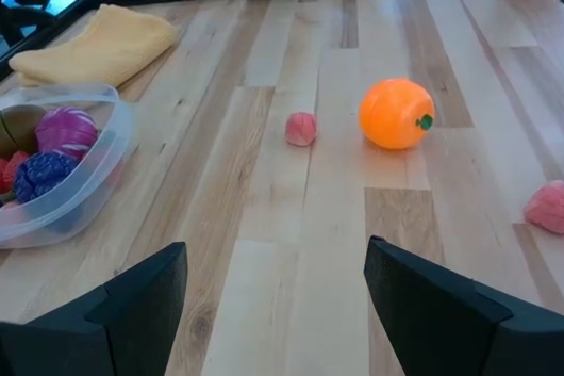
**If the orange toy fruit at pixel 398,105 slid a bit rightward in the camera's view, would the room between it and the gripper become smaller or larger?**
larger

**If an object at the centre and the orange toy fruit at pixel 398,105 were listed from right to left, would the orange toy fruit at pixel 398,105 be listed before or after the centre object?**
before

